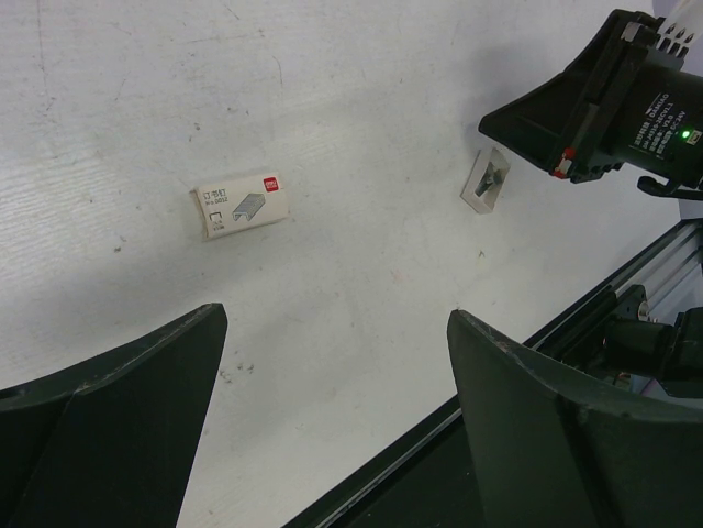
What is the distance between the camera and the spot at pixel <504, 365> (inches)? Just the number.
3.7
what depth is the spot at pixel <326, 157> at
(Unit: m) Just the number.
0.305
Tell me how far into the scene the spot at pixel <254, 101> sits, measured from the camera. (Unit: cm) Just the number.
27.5
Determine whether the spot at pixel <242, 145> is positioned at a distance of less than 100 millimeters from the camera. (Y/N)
N
